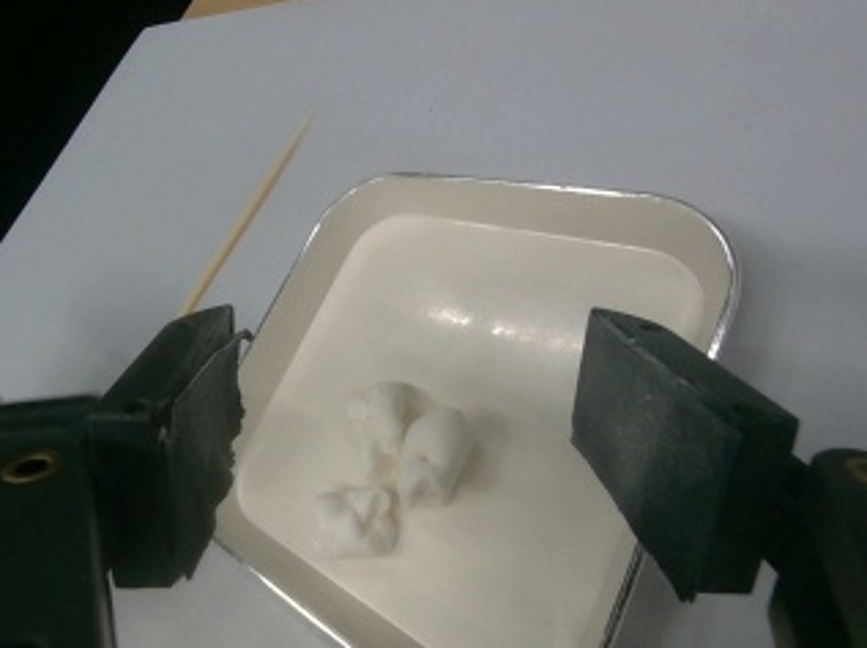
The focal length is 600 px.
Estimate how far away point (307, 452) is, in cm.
21.8
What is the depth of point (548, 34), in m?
0.25
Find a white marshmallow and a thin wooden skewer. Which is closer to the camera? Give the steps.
White marshmallow: at (436, 447), depth ≈ 16.8 cm
Thin wooden skewer: at (299, 135), depth ≈ 31.7 cm
Depths: 16.8 < 31.7
Answer: white marshmallow
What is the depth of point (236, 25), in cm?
42.5
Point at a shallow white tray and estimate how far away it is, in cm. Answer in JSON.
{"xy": [452, 274], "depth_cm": 22.0}
